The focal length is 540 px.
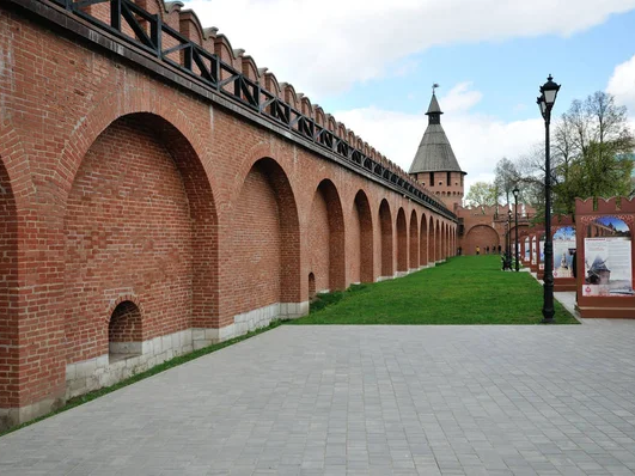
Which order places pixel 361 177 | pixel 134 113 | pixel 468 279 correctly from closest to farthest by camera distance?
pixel 134 113 < pixel 361 177 < pixel 468 279

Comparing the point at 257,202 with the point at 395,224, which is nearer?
the point at 257,202

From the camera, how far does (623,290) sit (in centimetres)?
1210

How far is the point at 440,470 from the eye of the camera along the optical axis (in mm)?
4133

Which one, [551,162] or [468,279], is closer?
[468,279]

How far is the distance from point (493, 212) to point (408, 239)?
138ft

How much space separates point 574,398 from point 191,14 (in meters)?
7.92

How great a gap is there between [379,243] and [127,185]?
58.8 feet

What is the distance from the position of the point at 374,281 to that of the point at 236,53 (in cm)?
1385

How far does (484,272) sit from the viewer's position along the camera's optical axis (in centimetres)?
2973

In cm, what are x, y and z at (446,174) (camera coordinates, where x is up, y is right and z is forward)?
(774, 1563, 6569)

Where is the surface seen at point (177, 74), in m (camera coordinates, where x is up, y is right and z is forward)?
(2.44, -2.09, 8.15)

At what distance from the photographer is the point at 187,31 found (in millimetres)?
8986

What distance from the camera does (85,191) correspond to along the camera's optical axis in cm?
704

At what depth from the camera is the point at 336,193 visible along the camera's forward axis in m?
17.3

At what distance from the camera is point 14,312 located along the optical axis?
17.5 ft

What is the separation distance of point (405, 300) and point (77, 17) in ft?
38.9

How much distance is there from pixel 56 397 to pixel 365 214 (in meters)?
17.1

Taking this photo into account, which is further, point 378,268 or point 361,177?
point 378,268

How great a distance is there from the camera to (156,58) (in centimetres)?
773

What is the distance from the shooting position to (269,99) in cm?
1195

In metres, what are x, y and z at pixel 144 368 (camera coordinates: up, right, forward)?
(-1.96, -2.59, 8.16)

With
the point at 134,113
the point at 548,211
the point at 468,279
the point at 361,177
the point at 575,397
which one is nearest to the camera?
the point at 575,397
